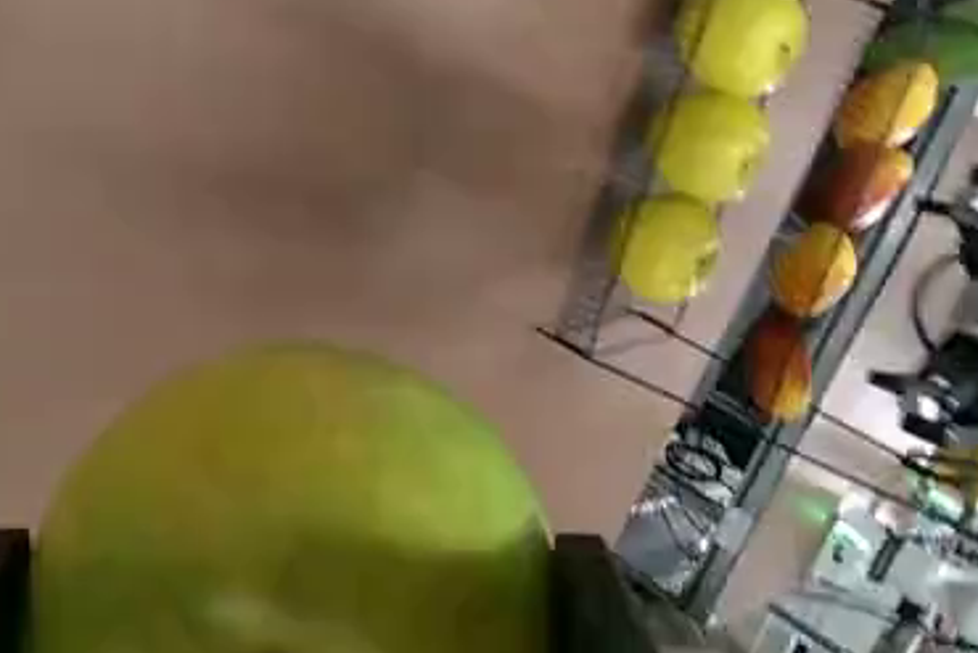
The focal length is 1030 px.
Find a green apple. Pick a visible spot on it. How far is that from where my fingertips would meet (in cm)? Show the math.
Where the fingertips would meet: at (296, 559), depth ≈ 15.6 cm
Green apple: at (284, 649), depth ≈ 12.5 cm
Ahead = object depth - fingertip depth = 12.5 - 15.6 = -3.1 cm
Right of the fingertips ≈ 0.0 cm
Down from the fingertips ≈ 0.1 cm
Straight-line distance = sqrt(ahead^2 + right^2 + down^2) = sqrt((-3.1)^2 + 0.0^2 + 0.1^2) = 3.1 cm
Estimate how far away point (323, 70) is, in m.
0.694
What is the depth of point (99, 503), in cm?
13.6
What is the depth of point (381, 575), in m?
0.127
